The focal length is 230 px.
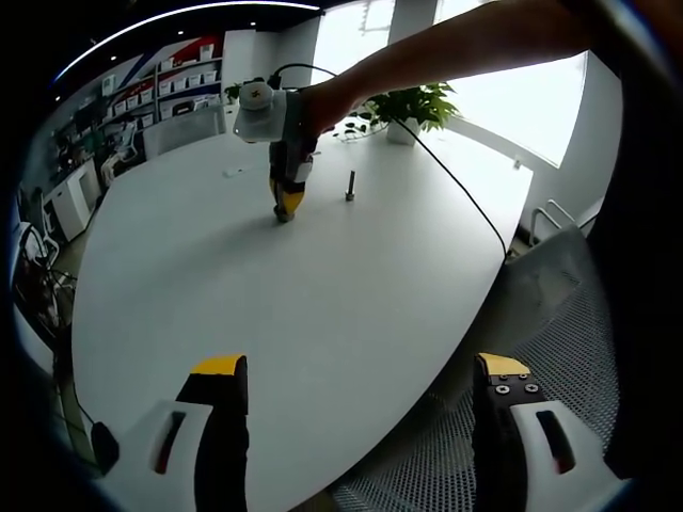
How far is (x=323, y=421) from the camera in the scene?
0.155 meters

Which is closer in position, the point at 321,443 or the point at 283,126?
the point at 321,443

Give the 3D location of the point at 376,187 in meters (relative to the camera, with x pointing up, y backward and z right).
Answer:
(0.163, -0.476, 0.048)

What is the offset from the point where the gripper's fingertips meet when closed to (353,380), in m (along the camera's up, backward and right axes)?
(-0.050, -0.071, -0.004)

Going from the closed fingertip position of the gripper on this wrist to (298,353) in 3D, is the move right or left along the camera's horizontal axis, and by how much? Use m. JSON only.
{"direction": "left", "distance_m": 0.057}

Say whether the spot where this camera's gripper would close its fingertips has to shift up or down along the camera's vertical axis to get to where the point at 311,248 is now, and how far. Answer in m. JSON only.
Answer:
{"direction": "up", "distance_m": 0.077}

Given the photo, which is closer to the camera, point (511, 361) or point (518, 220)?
point (511, 361)

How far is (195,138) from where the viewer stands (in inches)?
28.69

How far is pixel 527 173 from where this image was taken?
1.150 m

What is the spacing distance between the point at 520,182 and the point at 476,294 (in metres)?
0.950

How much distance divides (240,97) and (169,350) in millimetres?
280

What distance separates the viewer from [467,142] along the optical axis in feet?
4.388

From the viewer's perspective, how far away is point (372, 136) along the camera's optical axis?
875 millimetres

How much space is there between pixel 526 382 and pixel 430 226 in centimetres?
34.7

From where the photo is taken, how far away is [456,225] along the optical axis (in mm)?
406

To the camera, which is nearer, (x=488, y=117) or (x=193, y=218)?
(x=193, y=218)

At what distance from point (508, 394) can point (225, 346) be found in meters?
0.231

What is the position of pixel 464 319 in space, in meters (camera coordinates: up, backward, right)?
(-0.071, -0.249, 0.136)

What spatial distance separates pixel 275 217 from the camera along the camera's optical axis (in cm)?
35.1

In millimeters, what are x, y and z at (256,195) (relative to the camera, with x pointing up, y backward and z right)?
(128, -397, -190)

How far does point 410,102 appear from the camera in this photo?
69.6cm

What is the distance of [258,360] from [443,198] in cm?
48.7

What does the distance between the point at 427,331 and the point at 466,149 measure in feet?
4.101

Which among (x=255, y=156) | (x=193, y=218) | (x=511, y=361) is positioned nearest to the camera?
(x=511, y=361)

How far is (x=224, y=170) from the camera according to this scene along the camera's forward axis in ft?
1.595

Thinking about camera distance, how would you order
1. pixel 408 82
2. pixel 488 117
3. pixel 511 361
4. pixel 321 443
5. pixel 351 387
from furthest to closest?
pixel 488 117, pixel 408 82, pixel 351 387, pixel 321 443, pixel 511 361

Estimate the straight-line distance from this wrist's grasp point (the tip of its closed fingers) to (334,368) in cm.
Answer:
9.0
